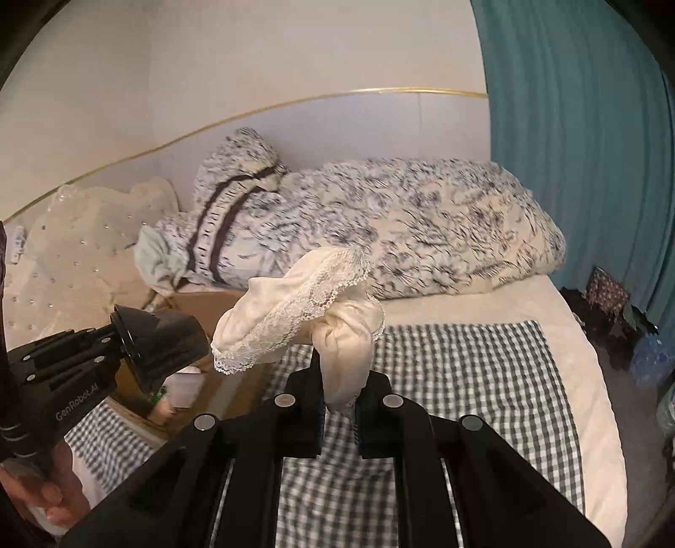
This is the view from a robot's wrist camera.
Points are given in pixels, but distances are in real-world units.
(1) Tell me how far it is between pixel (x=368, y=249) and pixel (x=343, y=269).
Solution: 502 millimetres
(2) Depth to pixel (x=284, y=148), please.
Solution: 1197 millimetres
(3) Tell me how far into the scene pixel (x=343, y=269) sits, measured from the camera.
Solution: 96 millimetres
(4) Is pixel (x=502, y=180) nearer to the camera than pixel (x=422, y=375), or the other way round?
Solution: Pixel (x=422, y=375)
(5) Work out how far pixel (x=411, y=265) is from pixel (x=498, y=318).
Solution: 232 millimetres
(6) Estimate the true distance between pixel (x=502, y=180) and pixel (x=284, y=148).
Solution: 1025 millimetres
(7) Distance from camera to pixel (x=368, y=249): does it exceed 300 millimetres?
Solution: Yes
